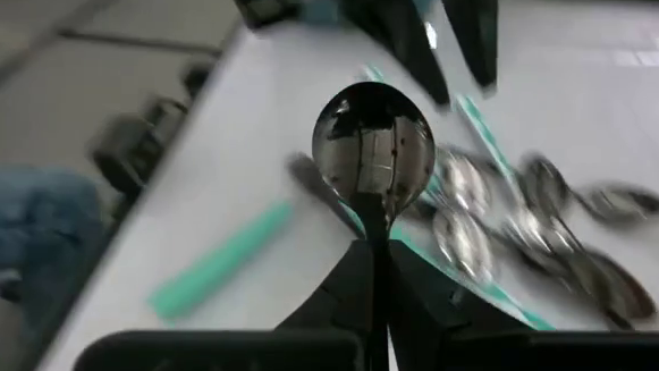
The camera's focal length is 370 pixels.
Question: Using depth, how far is the spot at (x=402, y=330) from the spot at (x=555, y=243)? A rough figure will do.
Answer: 0.22 m

Question: What distance is the spot at (x=555, y=243) from the camera at? A rough figure will do.
Answer: 0.25 m

Question: Tell me the distance from the viewpoint to the spot at (x=402, y=330). A rough figure will do.
Answer: 0.08 m

Question: Has the spot at (x=444, y=308) got more than 0.035 m of space between it and the camera? Reply YES or NO.
Answer: YES

Question: Tell me the distance from the camera to the spot at (x=338, y=317). A rough figure will do.
Answer: 0.06 m

Question: What's the camera depth reading for the spot at (x=508, y=6)? A rough figure will do.
Answer: 0.50 m

Question: hey which is further back, the spot at (x=497, y=106) or the spot at (x=607, y=30)
Answer: The spot at (x=607, y=30)

